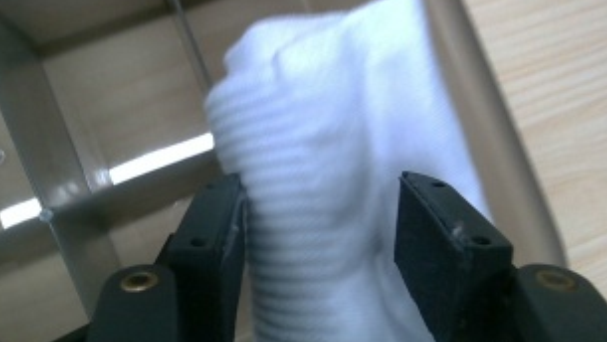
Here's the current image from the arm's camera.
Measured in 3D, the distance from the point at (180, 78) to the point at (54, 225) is eight centimetres.
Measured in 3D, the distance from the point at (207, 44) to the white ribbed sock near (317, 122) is eleven centimetres.
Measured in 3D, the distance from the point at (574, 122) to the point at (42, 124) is twenty-three centimetres.
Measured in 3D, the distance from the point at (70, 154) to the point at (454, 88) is fourteen centimetres.
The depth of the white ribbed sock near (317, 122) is ten centimetres.
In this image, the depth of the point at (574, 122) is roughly twenty-one centimetres.
